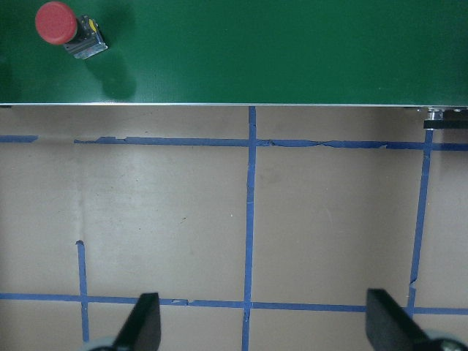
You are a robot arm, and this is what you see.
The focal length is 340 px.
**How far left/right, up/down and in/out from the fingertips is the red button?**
left 18.6cm, up 18.9cm and forward 18.9cm

